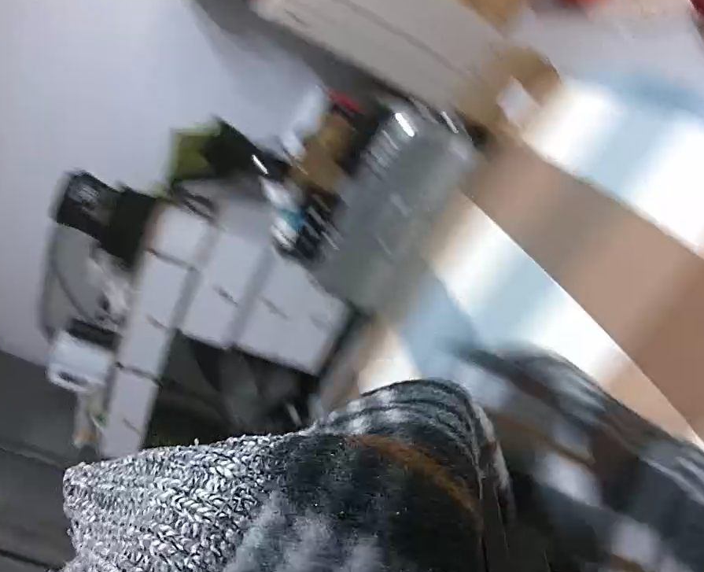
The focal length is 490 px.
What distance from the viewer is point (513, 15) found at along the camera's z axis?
1404 mm

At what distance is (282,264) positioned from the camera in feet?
4.205

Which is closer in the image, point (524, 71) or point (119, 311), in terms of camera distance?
point (524, 71)

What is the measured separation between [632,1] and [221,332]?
141.2 cm

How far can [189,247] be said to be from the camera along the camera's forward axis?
126.6cm

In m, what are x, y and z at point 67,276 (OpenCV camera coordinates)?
(-1.051, -0.076, 1.552)

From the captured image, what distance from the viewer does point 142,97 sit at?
1397 millimetres

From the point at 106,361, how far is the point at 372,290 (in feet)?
2.823

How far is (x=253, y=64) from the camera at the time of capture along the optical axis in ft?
4.615

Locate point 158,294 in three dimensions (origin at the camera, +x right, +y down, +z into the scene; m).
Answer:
(-0.540, 0.008, 1.271)

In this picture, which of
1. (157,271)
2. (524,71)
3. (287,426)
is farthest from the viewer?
(287,426)

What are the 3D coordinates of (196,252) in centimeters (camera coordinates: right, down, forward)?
(-42.5, -10.1, 126.8)

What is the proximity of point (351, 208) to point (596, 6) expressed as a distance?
901mm

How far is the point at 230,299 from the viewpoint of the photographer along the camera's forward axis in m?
1.304

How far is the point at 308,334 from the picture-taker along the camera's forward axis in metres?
1.392

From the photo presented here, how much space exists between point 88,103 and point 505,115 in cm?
130.0

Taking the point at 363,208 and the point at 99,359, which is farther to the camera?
the point at 99,359

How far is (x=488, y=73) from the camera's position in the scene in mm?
1039

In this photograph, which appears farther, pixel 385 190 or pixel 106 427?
pixel 106 427

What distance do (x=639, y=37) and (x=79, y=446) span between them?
2057 mm

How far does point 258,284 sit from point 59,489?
3.718ft

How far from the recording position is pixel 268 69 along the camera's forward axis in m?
1.422

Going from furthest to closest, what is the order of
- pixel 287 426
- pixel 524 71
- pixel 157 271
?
1. pixel 287 426
2. pixel 157 271
3. pixel 524 71
